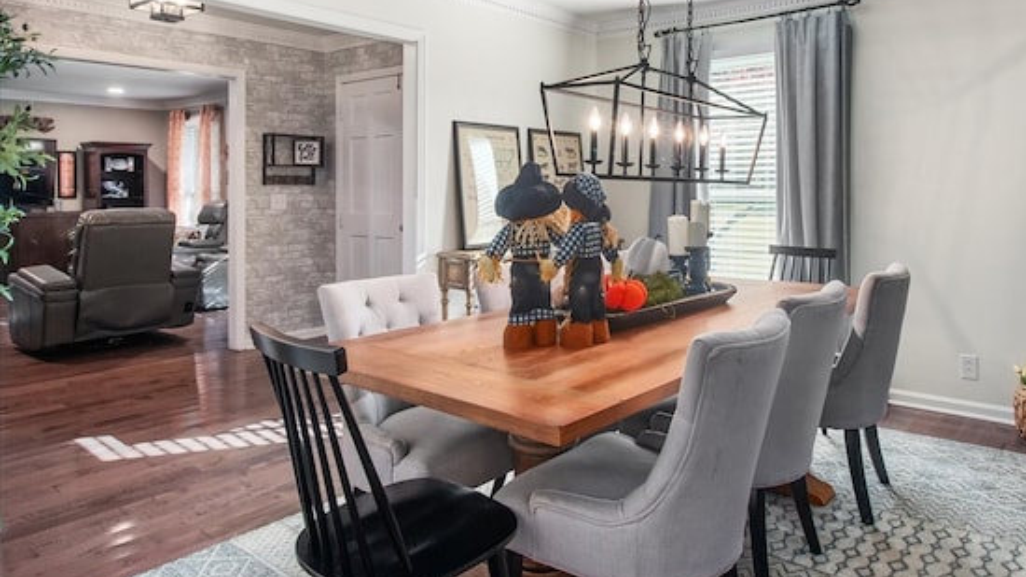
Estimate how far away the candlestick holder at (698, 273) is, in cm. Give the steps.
Endpoints: (698, 247), (698, 294)
Physical size ≈ 19.9 cm
Apparent size = 294 − 247 = 47 px
Focal length ≈ 730 px
Depth = focal length × physical size ÷ apparent size = 730 × 19.9 ÷ 47 = 309.1 cm
